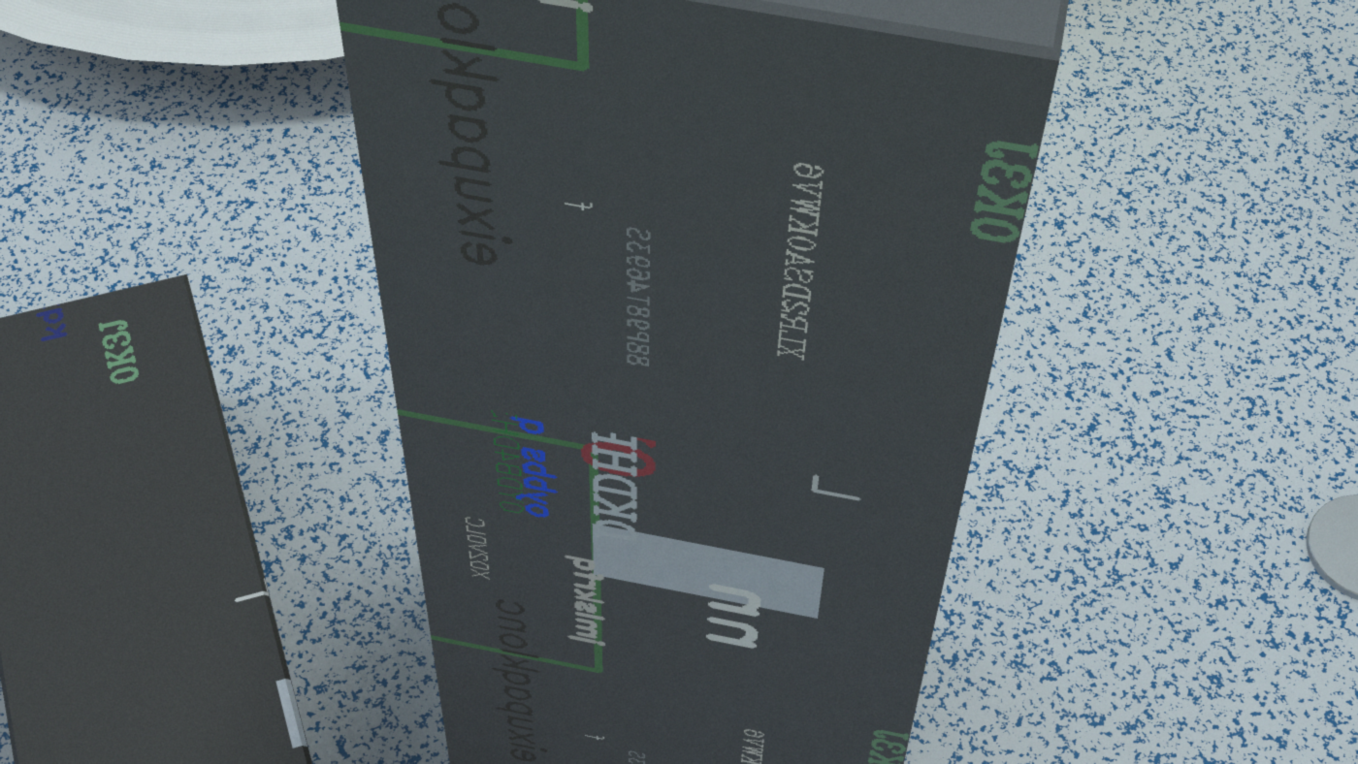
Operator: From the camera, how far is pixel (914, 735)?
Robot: About 15.4in
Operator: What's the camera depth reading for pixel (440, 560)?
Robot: About 11.6in
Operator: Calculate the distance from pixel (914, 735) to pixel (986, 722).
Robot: About 0.5in
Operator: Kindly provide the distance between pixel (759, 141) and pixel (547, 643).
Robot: About 4.5in
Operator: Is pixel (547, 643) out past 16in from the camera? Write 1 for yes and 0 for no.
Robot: 0
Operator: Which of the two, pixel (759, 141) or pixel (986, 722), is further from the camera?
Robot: Pixel (986, 722)
